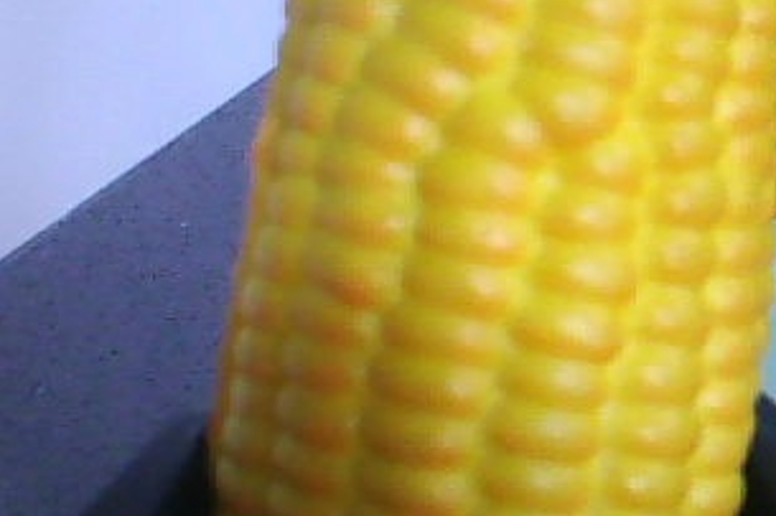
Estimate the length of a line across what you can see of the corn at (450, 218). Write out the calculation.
Actual size ≈ 4.3 cm
Edge pixels: (253, 199), (772, 251)
Size in pixels = √((772 - 253)² + (251 - 199)²) = 522 px
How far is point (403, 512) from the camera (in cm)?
9.3
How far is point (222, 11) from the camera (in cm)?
63.2
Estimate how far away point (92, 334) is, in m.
0.573
